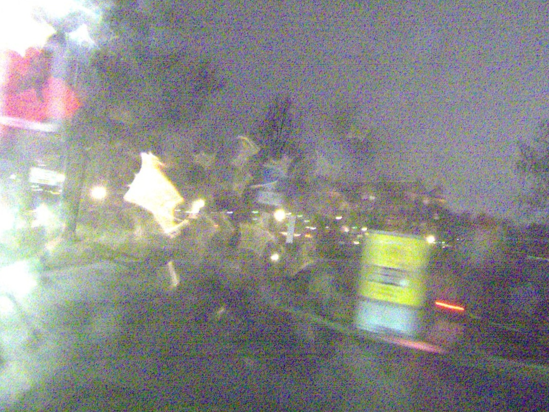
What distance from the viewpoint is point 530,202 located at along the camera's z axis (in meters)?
32.8

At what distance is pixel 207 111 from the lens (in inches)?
656

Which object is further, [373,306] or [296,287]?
[296,287]

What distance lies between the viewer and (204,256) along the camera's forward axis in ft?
59.0

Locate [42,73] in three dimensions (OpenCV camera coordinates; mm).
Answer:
(-2524, -1391, 6130)

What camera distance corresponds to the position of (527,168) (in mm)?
32561

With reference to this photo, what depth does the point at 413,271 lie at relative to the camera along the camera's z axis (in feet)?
22.7

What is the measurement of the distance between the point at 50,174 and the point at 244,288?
113 ft

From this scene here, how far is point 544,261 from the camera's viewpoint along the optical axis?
9.03 meters

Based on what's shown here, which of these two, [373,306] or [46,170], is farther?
[46,170]

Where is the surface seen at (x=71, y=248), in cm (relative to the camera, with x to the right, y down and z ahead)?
(-599, 126, 1613)

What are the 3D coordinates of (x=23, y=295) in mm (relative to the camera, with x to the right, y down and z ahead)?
(-3688, 1300, 8056)

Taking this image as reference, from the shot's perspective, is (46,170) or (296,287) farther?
(46,170)

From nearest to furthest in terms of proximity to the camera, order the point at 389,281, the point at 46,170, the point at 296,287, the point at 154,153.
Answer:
1. the point at 389,281
2. the point at 296,287
3. the point at 154,153
4. the point at 46,170

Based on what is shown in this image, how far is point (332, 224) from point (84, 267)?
6123 cm

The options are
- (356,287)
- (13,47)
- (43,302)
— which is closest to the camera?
(13,47)

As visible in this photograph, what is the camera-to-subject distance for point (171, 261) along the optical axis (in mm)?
15048

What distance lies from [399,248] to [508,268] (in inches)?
169

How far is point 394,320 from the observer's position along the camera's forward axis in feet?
23.1

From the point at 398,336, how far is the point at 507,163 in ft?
99.2

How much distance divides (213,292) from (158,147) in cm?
1914

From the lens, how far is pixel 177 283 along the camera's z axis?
1092 cm

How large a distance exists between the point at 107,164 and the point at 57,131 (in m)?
24.4
